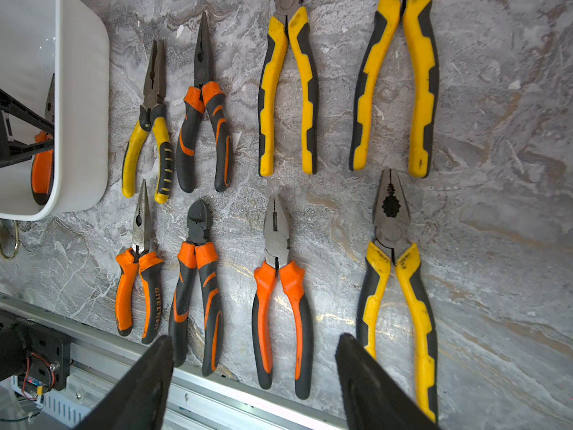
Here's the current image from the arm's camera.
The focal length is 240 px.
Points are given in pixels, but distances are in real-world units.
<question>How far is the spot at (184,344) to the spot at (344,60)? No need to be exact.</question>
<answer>293 millimeters</answer>
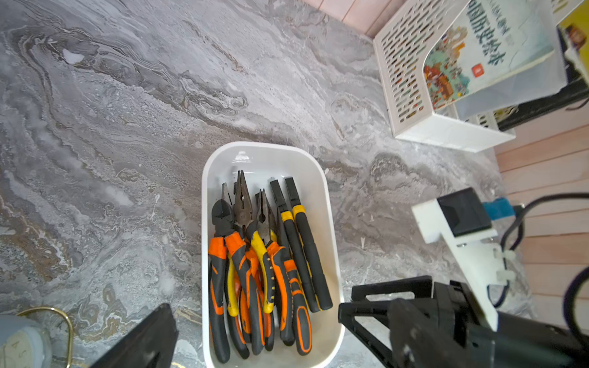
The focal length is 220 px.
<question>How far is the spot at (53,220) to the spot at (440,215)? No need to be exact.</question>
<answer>369 millimeters</answer>
